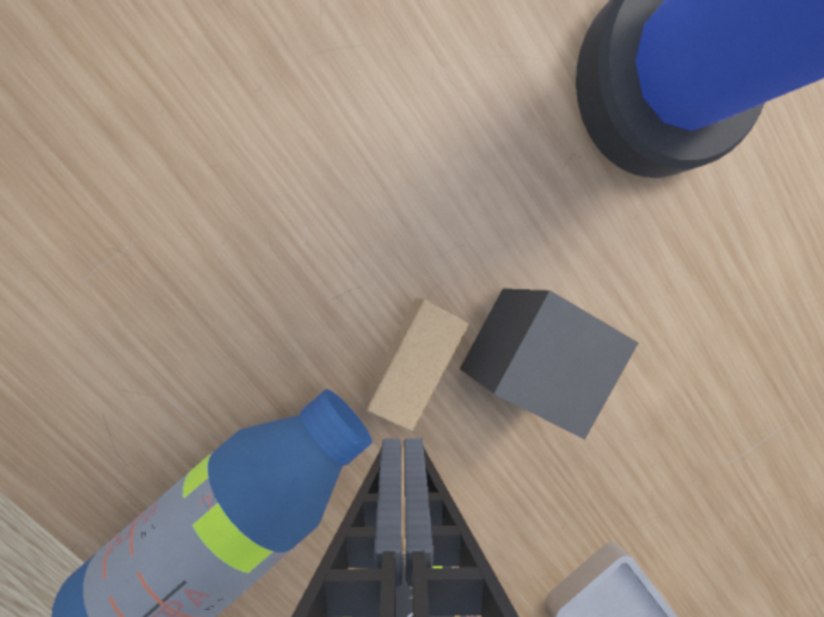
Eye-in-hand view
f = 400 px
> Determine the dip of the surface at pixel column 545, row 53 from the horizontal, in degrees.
0 degrees
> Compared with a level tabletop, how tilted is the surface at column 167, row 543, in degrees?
34 degrees
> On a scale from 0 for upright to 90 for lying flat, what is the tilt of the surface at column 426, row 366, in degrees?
90 degrees
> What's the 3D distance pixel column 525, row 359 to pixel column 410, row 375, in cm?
4.9 centimeters
